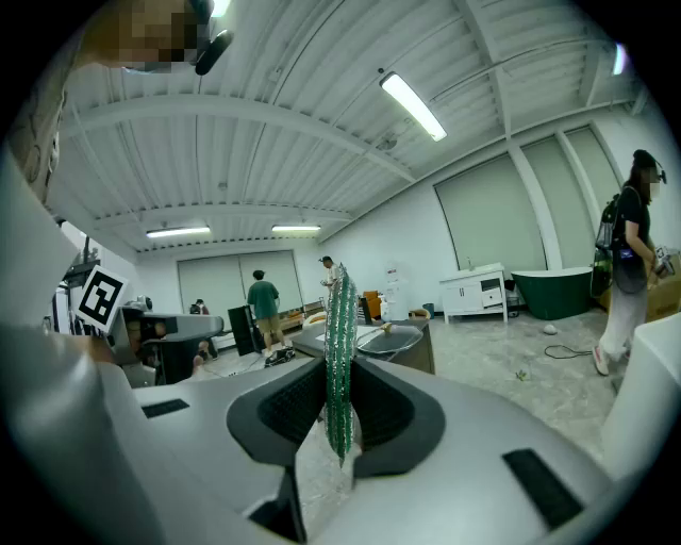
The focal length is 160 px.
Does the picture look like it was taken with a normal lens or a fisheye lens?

A fisheye lens

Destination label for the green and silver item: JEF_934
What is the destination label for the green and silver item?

JEF_934

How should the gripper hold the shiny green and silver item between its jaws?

Hold it with gentle, even pressure so it doesn't get crushed or slip out.

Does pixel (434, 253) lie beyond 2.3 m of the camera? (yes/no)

yes

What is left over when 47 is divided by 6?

The remainder is 5, because 6 times 7 is 42.

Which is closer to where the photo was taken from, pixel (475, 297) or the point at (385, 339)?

point at (385, 339)

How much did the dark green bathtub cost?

I can't tell the price of the bathtub from the photo.

